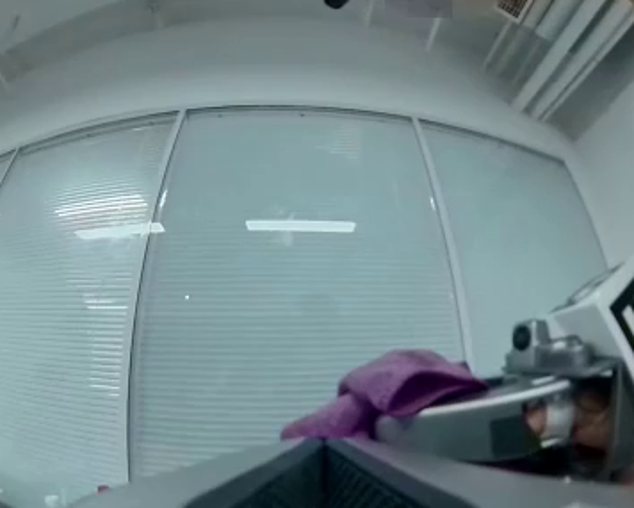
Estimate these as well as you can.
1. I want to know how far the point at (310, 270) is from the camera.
35.2in
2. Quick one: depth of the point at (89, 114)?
46.5in
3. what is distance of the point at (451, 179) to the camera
45.9in
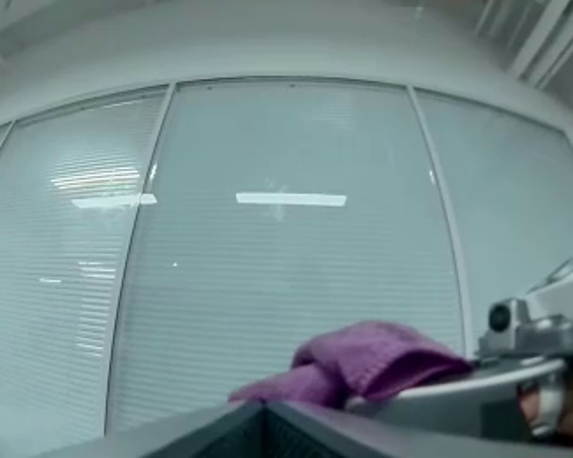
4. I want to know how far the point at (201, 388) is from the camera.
25.2in
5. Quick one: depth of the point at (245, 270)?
31.5in
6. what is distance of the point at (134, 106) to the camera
44.8in
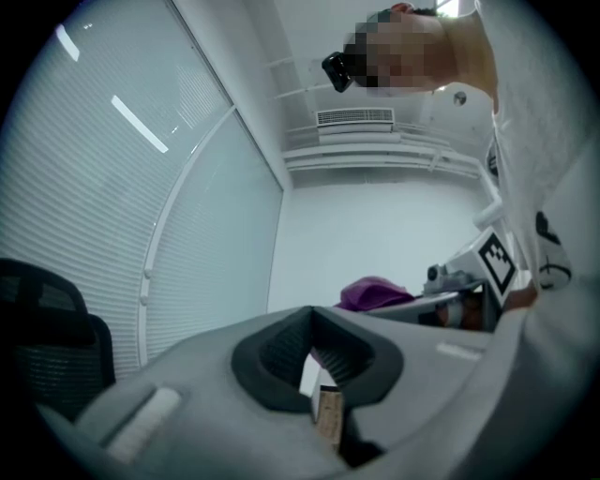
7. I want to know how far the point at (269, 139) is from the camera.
52.5in
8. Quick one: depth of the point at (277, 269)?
57.6in
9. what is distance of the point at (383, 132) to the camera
52.3in
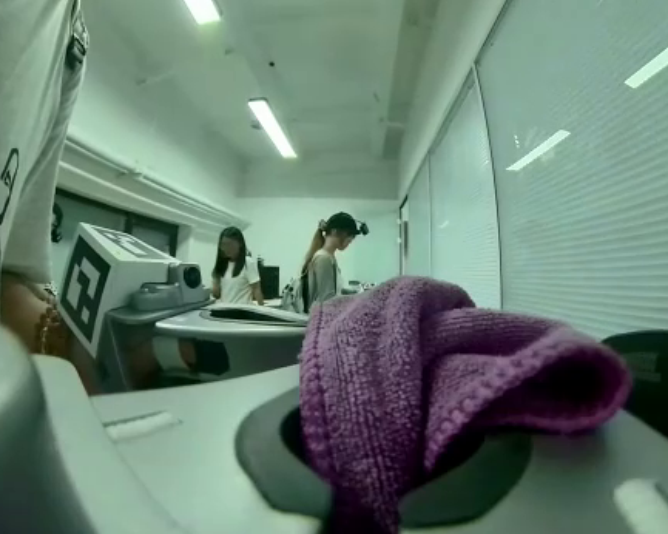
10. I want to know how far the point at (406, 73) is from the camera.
82.8in
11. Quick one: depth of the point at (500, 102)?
28.0in
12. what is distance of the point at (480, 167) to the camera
38.7in
